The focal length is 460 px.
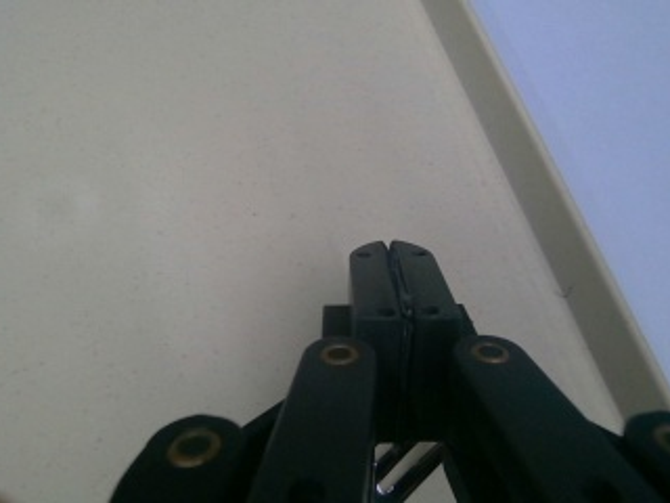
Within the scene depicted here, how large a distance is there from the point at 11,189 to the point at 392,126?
0.365 feet

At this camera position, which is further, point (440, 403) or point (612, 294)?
point (612, 294)

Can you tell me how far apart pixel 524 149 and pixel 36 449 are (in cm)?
15.0

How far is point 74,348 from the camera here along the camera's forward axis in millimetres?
116

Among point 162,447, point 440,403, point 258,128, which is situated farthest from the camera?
point 258,128

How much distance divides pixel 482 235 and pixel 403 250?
1.93 inches

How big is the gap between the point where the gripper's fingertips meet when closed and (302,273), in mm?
26

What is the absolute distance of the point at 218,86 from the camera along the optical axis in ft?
0.472

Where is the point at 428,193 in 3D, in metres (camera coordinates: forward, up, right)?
(0.137, 0.017, 0.028)

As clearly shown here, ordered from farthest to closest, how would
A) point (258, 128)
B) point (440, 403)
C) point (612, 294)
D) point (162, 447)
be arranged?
point (258, 128)
point (612, 294)
point (440, 403)
point (162, 447)

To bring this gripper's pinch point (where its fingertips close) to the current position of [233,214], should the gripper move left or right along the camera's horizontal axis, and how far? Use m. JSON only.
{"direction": "left", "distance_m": 0.041}

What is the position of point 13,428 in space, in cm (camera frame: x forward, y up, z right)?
(11.0, -4.2, -7.6)

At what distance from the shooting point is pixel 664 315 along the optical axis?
0.133 meters

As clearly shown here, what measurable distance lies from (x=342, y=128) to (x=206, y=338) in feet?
0.243

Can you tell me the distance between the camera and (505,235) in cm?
13.4

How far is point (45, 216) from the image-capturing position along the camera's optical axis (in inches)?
4.98

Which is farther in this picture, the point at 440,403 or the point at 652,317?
the point at 652,317

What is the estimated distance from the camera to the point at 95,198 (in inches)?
5.09

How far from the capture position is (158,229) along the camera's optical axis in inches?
5.03

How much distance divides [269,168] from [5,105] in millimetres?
80

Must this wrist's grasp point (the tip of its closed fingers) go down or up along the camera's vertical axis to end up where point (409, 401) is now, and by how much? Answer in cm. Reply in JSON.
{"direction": "down", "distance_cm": 1.9}

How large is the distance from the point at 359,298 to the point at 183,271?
6.4 centimetres

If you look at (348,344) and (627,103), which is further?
(627,103)

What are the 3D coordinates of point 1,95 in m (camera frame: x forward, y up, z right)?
(0.137, 0.046, -0.099)

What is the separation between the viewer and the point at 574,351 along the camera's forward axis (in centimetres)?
12.4

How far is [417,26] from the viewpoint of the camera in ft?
0.513

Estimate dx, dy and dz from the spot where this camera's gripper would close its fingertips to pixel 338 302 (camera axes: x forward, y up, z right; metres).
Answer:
(0.013, -0.008, -0.011)
